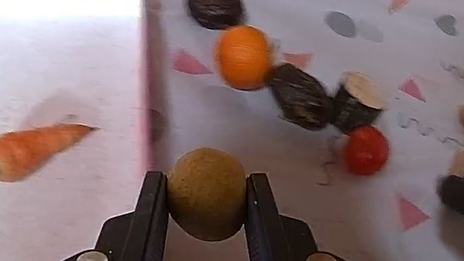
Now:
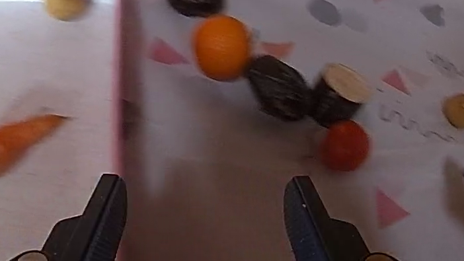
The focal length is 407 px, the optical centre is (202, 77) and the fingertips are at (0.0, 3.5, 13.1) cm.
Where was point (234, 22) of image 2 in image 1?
[254, 33]
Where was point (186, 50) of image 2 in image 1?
[209, 60]
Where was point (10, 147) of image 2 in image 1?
[35, 152]
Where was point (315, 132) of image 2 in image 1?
[336, 139]
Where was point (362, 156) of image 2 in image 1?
[382, 161]
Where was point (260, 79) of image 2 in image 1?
[281, 87]
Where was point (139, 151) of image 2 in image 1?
[166, 157]
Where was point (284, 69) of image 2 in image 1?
[304, 77]
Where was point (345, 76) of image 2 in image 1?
[363, 84]
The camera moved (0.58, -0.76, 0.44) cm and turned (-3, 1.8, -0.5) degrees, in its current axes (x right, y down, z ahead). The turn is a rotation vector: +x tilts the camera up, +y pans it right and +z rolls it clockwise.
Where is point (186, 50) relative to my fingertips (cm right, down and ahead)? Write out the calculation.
Match in image 1: (209, 60)
Lens distortion: too large to triangulate
Estimated depth ≈ 26.8 cm
Right of the camera = (x - centre x) * depth / focal length = (186 - 202) * 26.8 / 407 = -1.1 cm
Down from the camera = (y - centre y) * depth / focal length = (50 - 77) * 26.8 / 407 = -1.8 cm
Offset = (right, down, depth) - fingertips = (-1.1, -1.8, 26.8) - (0.0, 3.5, 13.1) = (-1.1, -5.3, 13.7) cm
Between the fingers? no
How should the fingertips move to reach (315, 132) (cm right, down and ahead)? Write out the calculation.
Match in image 1: (336, 139)
Lens distortion: small
Without the rotation = (336, 139) rotated by (3, -1.8, 0.5) degrees = (321, 118)
Shift in y = 118 - 132 = -14 px
Pixels from centre = 118 - 77 = 41 px
Depth = (focal length * move down - pixels from centre * move ahead) / shift = (407 * (-0.76) - 41 * 0.44) / (-14) = (-309.32 - 18.04) / (-14) = -327.36 / (-14) = 23.4 cm
Right of the camera ≈ 6.7 cm
Down from the camera ≈ 3.3 cm
Offset = (right, down, depth) - fingertips = (6.7, 3.3, 23.4) - (0.0, 3.5, 13.1) = (6.7, -0.2, 10.3) cm
Between the fingers? no
